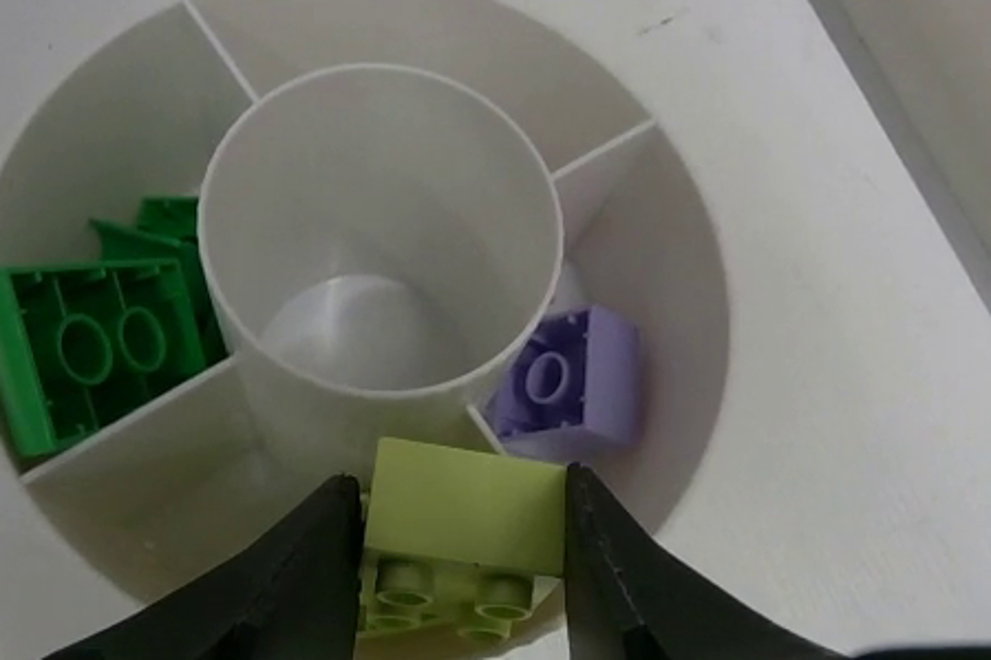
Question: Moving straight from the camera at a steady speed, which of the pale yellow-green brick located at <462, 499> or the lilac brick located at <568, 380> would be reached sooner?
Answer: The pale yellow-green brick.

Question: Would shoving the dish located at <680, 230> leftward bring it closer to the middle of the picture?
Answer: Yes.

